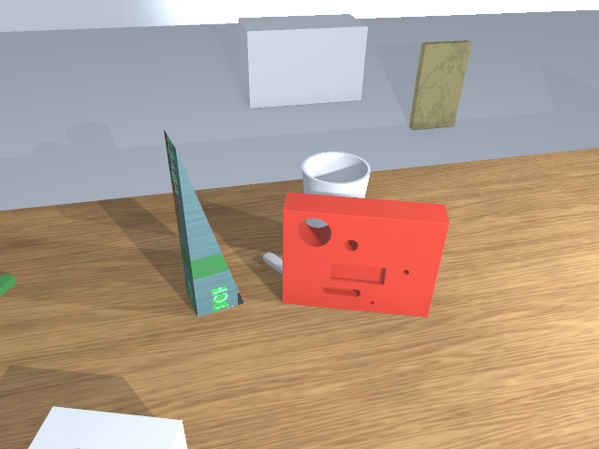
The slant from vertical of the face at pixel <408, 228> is 0 degrees.
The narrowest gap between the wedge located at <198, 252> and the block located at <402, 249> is 4 cm.
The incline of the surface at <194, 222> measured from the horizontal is 90 degrees.
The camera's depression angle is 35 degrees.
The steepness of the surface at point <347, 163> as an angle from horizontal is 84 degrees.
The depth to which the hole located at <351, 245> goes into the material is 1 cm.
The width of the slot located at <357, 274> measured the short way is 2 cm.
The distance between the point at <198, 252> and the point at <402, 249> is 19 cm.
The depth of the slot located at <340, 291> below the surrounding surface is 1 cm.
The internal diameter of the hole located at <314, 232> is 3 cm.
